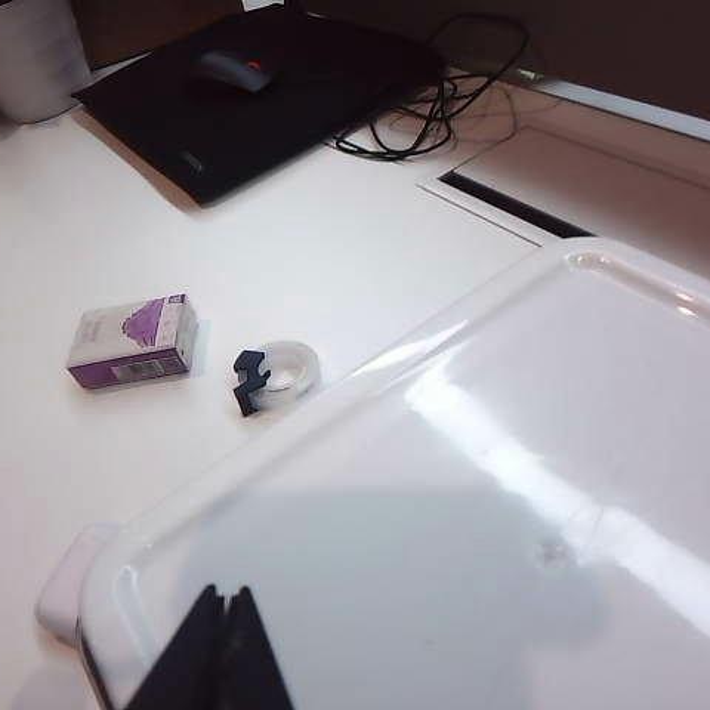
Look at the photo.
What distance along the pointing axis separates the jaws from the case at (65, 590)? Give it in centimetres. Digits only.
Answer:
14.5
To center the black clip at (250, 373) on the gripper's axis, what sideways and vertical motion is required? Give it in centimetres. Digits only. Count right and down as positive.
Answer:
(-2.1, 13.5)
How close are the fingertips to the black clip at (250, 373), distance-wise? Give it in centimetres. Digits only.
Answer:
30.0
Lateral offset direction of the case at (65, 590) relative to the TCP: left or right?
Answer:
left
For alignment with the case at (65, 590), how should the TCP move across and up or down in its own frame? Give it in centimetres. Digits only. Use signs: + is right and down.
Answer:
(-9.9, 17.6)
